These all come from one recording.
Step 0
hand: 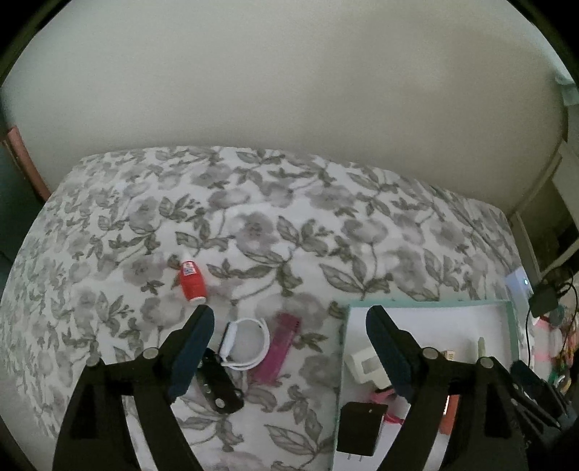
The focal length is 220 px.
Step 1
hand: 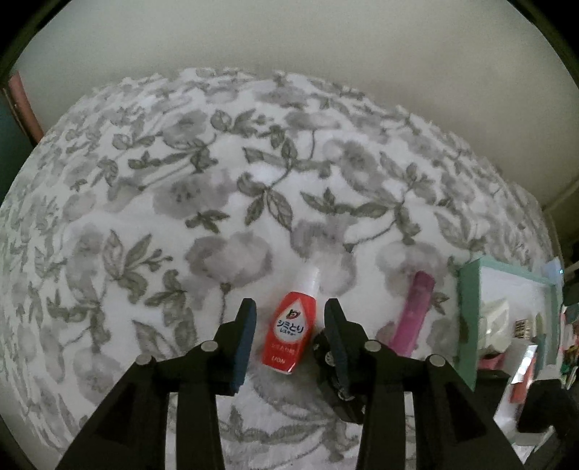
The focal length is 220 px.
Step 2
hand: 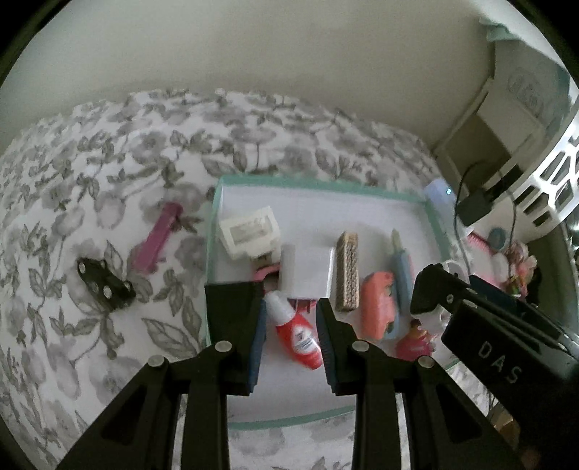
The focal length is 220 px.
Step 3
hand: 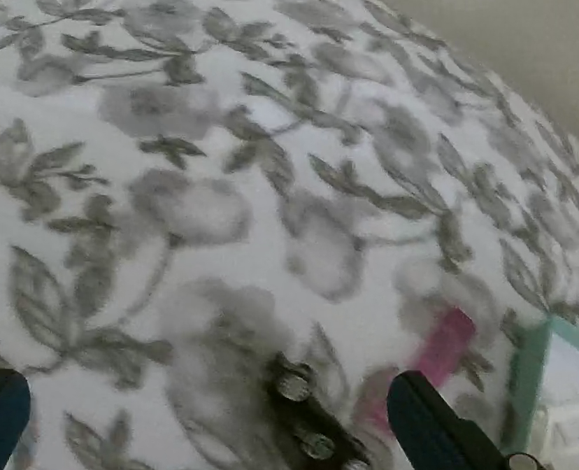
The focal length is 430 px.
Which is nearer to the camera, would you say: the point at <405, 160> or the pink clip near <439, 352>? pink clip near <439, 352>
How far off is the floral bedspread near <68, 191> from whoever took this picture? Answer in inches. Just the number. 8.1
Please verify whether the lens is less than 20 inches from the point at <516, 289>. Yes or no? Yes.
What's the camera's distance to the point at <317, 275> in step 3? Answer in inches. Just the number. 8.9
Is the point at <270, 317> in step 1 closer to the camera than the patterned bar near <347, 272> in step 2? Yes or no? Yes.
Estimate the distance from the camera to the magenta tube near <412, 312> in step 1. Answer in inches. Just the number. 6.0
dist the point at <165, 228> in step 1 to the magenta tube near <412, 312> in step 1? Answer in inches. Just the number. 8.5
